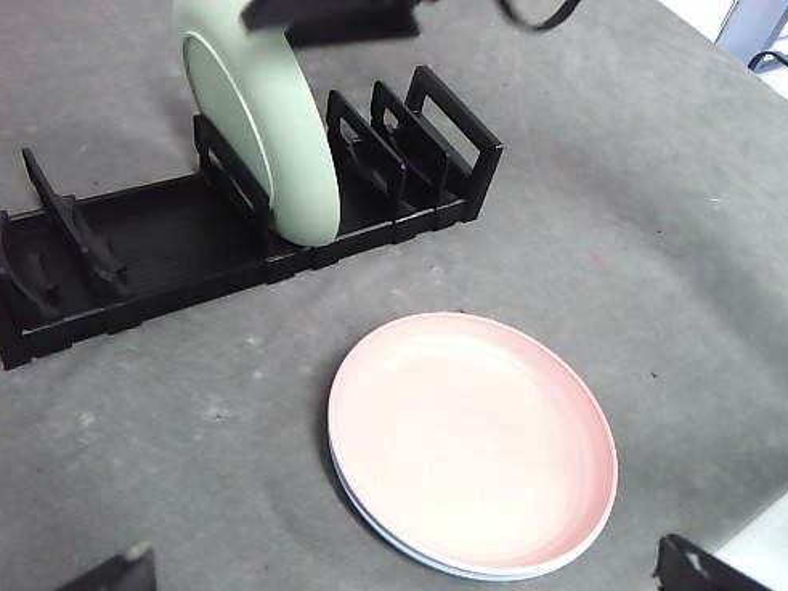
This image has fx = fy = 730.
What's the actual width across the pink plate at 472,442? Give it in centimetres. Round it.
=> 20 cm.
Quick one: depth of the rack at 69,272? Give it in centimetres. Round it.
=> 52 cm.
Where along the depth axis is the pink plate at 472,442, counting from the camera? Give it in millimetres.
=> 511 mm.
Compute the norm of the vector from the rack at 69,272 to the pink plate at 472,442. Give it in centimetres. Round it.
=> 31 cm.
